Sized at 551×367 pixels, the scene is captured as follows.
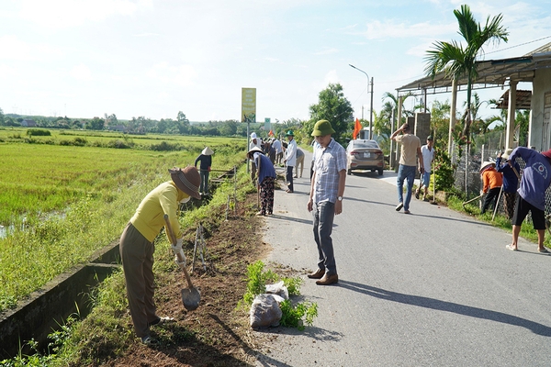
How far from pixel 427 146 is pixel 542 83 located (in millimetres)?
6326

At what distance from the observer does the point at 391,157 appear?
85.0 feet

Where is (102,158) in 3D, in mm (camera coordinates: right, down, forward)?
(-13121, -1914, 36031)

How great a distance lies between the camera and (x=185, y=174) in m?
4.90

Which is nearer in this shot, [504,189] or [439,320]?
[439,320]

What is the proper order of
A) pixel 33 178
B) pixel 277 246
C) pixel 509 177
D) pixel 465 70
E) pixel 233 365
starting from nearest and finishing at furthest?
pixel 233 365 < pixel 277 246 < pixel 509 177 < pixel 465 70 < pixel 33 178

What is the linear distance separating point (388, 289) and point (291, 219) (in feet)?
16.4

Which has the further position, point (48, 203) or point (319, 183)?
point (48, 203)

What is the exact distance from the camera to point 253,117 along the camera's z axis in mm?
22766

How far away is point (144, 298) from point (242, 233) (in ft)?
14.2

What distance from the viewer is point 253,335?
4715mm

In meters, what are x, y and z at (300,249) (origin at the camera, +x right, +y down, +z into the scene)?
(0.43, 1.13, 8.18)

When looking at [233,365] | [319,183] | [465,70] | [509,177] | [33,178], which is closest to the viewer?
[233,365]

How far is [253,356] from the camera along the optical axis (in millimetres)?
4301

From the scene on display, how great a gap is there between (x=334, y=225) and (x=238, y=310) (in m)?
5.28

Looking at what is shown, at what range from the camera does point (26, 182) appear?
2028cm

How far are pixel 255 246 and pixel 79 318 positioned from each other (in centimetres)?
306

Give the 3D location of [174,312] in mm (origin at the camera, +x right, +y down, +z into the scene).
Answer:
(-1172, 1490, 5488)

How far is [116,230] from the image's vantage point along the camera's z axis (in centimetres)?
1155

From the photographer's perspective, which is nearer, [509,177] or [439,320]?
[439,320]

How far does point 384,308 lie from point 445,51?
12.2 m

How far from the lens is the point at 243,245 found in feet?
27.2

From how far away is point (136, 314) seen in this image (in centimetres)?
476
